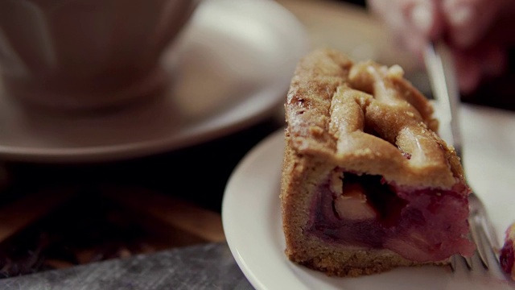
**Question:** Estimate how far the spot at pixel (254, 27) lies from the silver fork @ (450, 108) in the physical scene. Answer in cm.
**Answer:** Somewhere around 15.3 cm.

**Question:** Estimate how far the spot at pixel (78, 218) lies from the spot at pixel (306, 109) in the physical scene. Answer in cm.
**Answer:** Somewhere around 10.4 cm.

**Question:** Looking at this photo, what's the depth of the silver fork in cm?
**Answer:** The camera is 41.9 cm from the silver fork.

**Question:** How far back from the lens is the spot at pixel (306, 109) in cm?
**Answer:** Roughly 34.2 cm.

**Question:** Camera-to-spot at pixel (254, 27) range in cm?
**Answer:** Close to 53.4 cm.

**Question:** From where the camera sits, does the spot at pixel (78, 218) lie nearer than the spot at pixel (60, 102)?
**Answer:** Yes.

